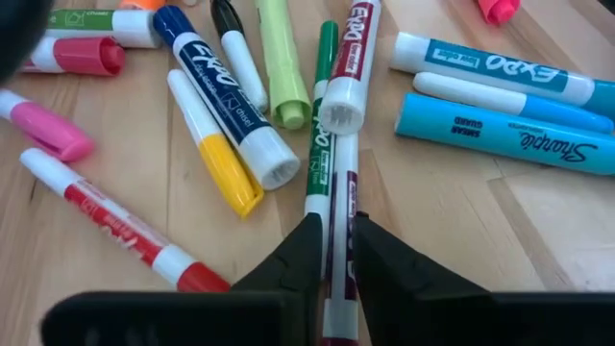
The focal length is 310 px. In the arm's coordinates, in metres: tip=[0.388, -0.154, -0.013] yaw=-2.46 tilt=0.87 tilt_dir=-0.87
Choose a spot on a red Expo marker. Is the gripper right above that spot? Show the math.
Red Expo marker: at (351, 58)
Going straight down, the gripper lands at: (338, 230)
Gap right in the picture ≈ 0.005 m
Gap up in the picture ≈ 0.054 m
Picture right, in the arm's axes = (cos(yaw), sin(yaw)) = (cos(-2.46), sin(-2.46)) = (-0.777, -0.630)
Picture up, in the arm's axes = (-sin(yaw), cos(yaw)) = (0.630, -0.777)
Move = gap right × picture right + gap up × picture up = 0.005 × (-0.777, -0.630) + 0.054 × (0.630, -0.777) = (0.030, -0.045) m
New position = tip + move = (0.388, -0.154) + (0.030, -0.045) = (0.418, -0.199) m
Distance to move = √(0.030² + (-0.045)²) = 0.054 m
Lined up (within 0.02 m)? 0.054 ≥ 0.02, so no
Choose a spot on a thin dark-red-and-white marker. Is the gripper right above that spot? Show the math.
Thin dark-red-and-white marker: at (338, 183)
Going straight down, the gripper lands at: (338, 230)
Gap right in the picture ≈ 0.000 m
Gap up in the picture ≈ 0.011 m
Picture right, in the arm's axes = (cos(yaw), sin(yaw)) = (cos(-2.46), sin(-2.46)) = (-0.777, -0.630)
Picture up, in the arm's axes = (-sin(yaw), cos(yaw)) = (0.630, -0.777)
Move = gap right × picture right + gap up × picture up = 0.000 × (-0.777, -0.630) + 0.011 × (0.630, -0.777) = (0.007, -0.009) m
New position = tip + move = (0.388, -0.154) + (0.007, -0.009) = (0.395, -0.163) m
Distance to move = √(0.007² + (-0.009)²) = 0.011 m
Lined up (within 0.02 m)? 0.011 < 0.02, so yes
